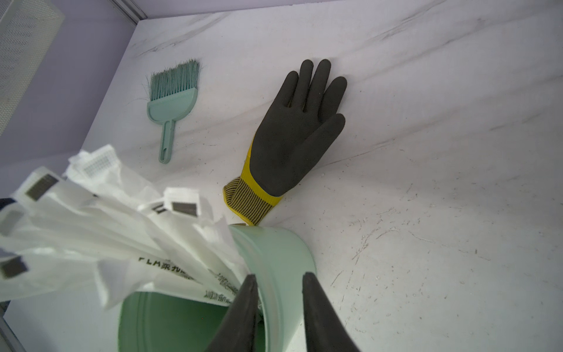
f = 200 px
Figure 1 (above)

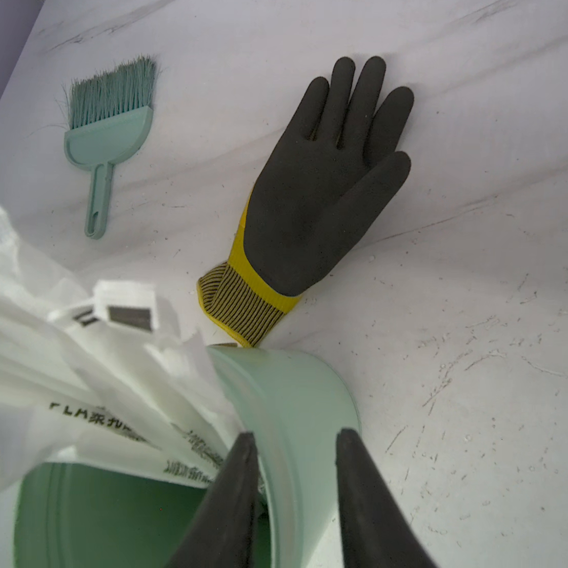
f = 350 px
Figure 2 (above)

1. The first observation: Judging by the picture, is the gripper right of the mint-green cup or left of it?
right
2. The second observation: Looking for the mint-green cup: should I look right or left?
left
